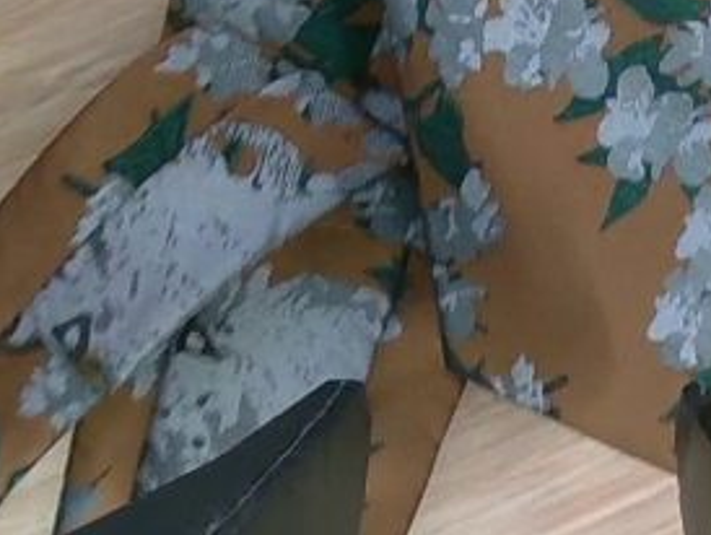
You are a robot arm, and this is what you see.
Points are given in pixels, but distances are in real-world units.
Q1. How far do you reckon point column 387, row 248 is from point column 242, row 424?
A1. 38 millimetres.

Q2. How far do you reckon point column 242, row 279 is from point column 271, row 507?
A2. 73 millimetres.

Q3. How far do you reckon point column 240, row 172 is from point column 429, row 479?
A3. 67 millimetres.

